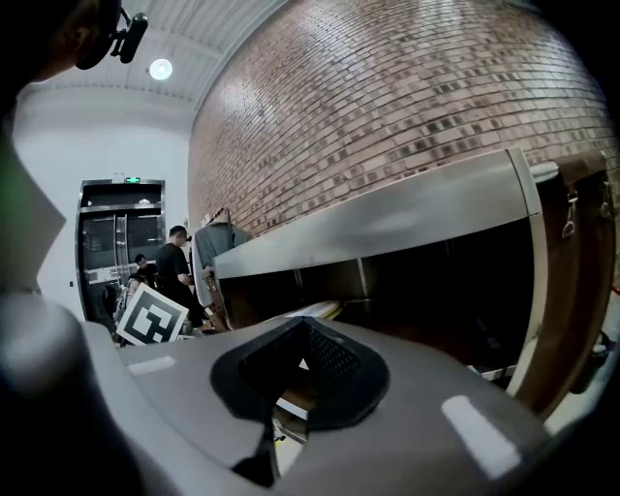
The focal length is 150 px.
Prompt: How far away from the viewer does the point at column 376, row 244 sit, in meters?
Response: Approximately 0.166 meters

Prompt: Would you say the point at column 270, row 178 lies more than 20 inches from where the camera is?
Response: Yes

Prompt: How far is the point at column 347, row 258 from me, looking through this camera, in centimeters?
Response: Approximately 19.2 centimeters

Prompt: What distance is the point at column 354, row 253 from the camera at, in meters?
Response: Approximately 0.185 meters

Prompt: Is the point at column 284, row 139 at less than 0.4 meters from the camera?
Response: No

